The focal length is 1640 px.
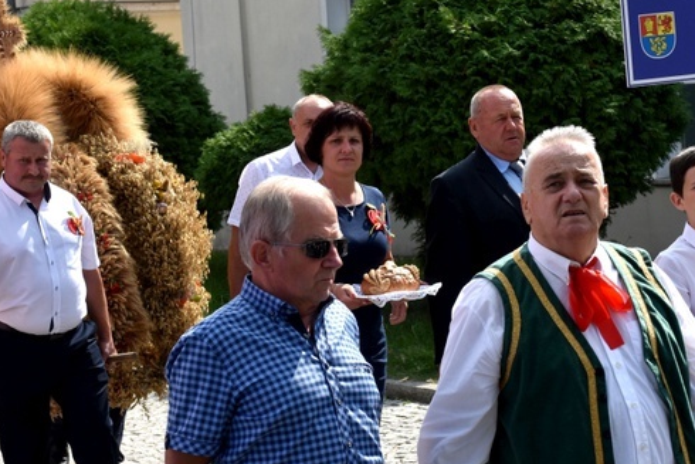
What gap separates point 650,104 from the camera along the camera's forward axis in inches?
531

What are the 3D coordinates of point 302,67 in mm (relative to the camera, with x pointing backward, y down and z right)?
(-21562, -2147, -581)

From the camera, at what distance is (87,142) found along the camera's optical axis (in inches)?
322

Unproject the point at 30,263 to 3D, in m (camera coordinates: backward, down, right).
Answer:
(-7.11, 0.13, -1.36)

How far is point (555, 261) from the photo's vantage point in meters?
4.04

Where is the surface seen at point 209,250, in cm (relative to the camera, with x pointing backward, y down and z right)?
(-870, 10, -73)

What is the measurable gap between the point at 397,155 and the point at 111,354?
6.30 meters

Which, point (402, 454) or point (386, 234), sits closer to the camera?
point (386, 234)

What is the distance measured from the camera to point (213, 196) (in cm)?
1693

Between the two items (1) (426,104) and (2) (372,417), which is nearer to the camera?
(2) (372,417)

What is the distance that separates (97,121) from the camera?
828 centimetres

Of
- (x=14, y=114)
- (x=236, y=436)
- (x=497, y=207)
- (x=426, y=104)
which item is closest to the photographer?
(x=236, y=436)

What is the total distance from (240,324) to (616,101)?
9.66 meters

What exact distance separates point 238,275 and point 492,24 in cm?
635

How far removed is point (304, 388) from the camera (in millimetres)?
3938

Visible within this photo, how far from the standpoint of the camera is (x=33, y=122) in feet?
23.6

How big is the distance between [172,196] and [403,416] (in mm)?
2614

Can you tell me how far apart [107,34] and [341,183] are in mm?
13730

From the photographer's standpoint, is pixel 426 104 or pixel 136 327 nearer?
pixel 136 327

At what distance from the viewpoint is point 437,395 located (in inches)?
158

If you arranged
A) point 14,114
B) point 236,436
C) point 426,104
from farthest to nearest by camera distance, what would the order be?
1. point 426,104
2. point 14,114
3. point 236,436

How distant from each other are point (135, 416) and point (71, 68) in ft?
11.4

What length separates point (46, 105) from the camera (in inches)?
316
